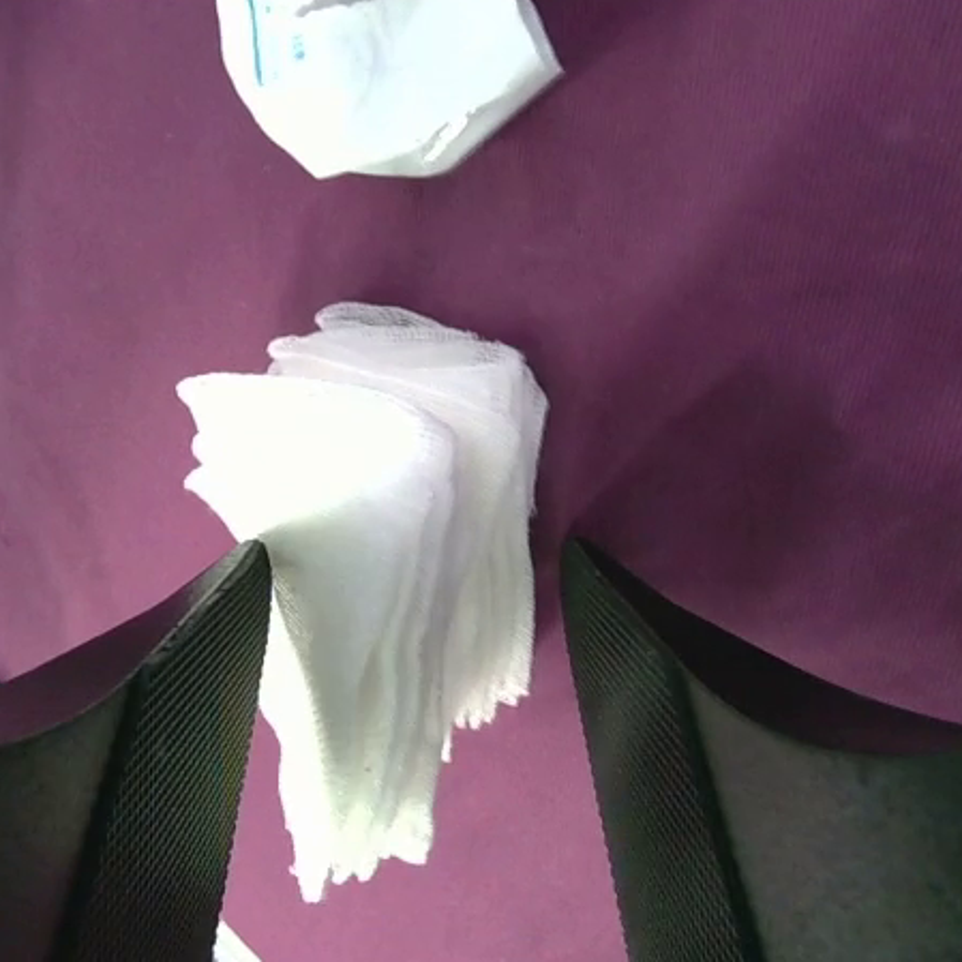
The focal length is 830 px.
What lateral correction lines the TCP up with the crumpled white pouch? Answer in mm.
left by 6 mm
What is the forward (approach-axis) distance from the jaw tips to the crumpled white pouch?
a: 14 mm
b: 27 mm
b: 27 mm
